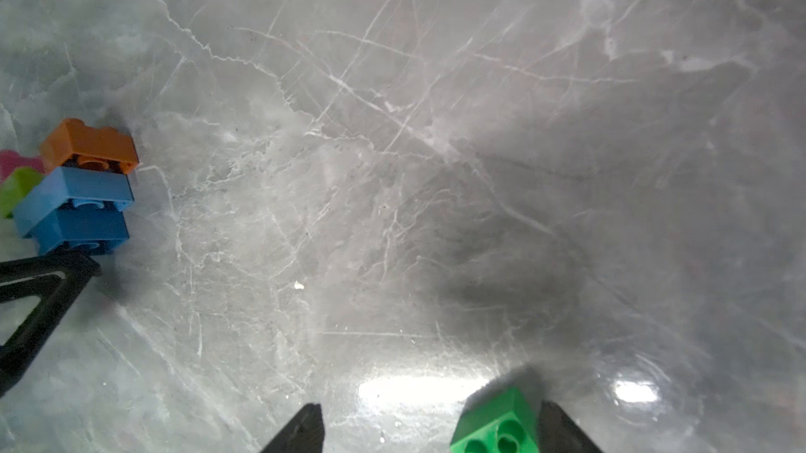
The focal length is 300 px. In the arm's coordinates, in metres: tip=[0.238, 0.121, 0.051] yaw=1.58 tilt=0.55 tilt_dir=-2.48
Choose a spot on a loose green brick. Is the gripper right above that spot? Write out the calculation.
Loose green brick: at (500, 451)
Going straight down, the gripper lands at: (456, 365)
Offset right in the image: about 0.022 m
Offset up in the image: about -0.018 m
Image right, in the arm's axes = (cos(yaw), sin(yaw)) = (cos(1.58), sin(1.58)) = (-0.009, 1.000)
Image up, in the arm's axes = (-sin(yaw), cos(yaw)) = (-1.000, -0.009)
Move = offset right * image right + offset up * image up = 0.022 * (-0.009, 1.000) + (-0.018) * (-1.000, -0.009) = (0.018, 0.022) m
New position = tip + move = (0.238, 0.121) + (0.018, 0.022) = (0.256, 0.143) m
Distance to move = sqrt(0.018^2 + 0.022^2) = 0.028 m
Lined up (within 0.02 m)? 0.028 >= 0.02, so no
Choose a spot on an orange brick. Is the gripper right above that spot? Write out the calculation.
Orange brick: at (89, 144)
Going straight down, the gripper lands at: (456, 365)
Offset right in the image: about -0.227 m
Offset up in the image: about 0.107 m
Image right, in the arm's axes = (cos(yaw), sin(yaw)) = (cos(1.58), sin(1.58)) = (-0.009, 1.000)
Image up, in the arm's axes = (-sin(yaw), cos(yaw)) = (-1.000, -0.009)
Move = offset right * image right + offset up * image up = -0.227 * (-0.009, 1.000) + 0.107 * (-1.000, -0.009) = (-0.105, -0.228) m
New position = tip + move = (0.238, 0.121) + (-0.105, -0.228) = (0.133, -0.107) m
Distance to move = sqrt((-0.105)^2 + (-0.228)^2) = 0.251 m
Lined up (within 0.02 m)? 0.251 >= 0.02, so no
